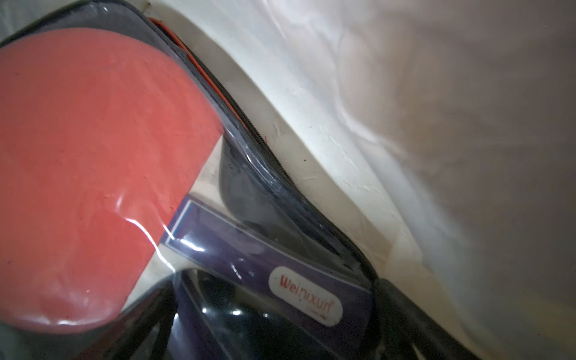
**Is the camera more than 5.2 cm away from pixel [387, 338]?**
Yes.

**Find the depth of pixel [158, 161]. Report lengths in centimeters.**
Approximately 10.3 cm.

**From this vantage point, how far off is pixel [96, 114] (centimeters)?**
Approximately 9.8 cm.

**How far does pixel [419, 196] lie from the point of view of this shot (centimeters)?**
Approximately 13.3 cm.

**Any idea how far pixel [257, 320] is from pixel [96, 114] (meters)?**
Approximately 0.121 m.

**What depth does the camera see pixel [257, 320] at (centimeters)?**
Approximately 9.7 cm.

